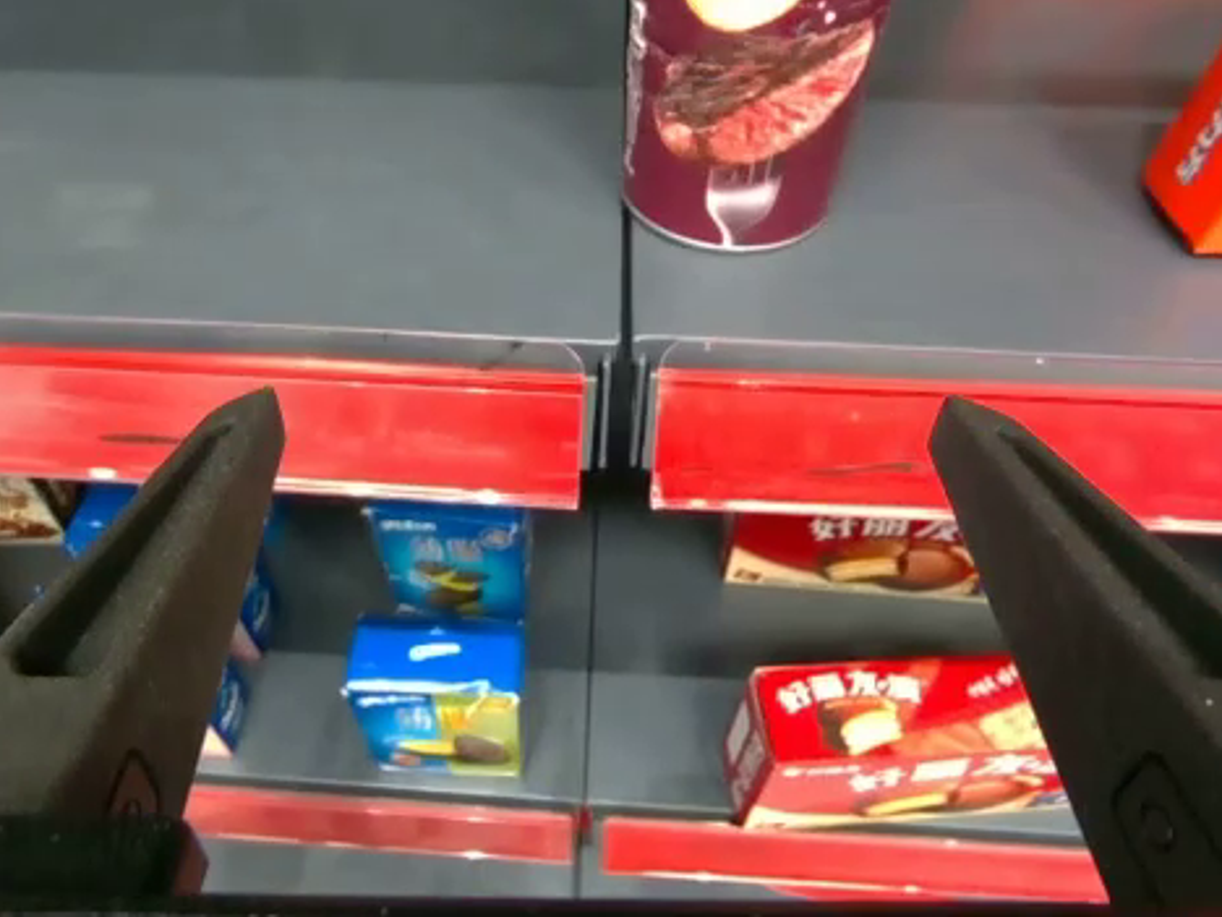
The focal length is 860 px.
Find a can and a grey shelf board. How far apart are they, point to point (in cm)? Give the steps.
Can: at (750, 45), depth ≈ 21.1 cm
Grey shelf board: at (100, 160), depth ≈ 29.0 cm
Gap across the image ≈ 20.3 cm
Depth gap = 29.0 - 21.1 = 7.9 cm
Distance = √(gap across the image² + depth gap²) = √(20.3² + 7.9²) = 21.8 cm
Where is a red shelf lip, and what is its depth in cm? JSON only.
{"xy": [442, 432], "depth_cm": 24.4}
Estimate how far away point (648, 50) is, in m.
0.23
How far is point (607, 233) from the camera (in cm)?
26.3
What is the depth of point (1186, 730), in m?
0.07
